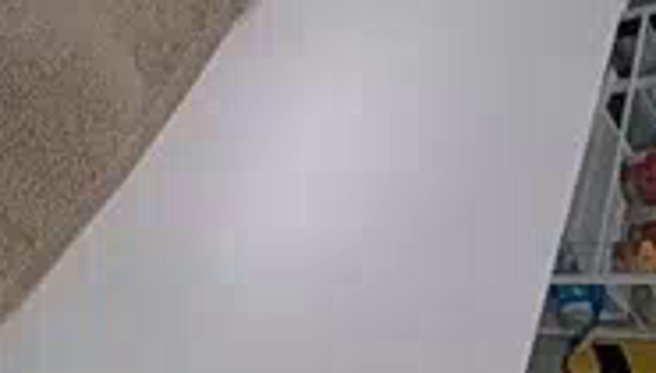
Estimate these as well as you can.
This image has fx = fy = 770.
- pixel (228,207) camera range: 30.7cm
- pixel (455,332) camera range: 40.9cm
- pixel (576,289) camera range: 159.6cm
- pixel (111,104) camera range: 25.4cm
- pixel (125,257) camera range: 27.0cm
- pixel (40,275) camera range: 23.1cm
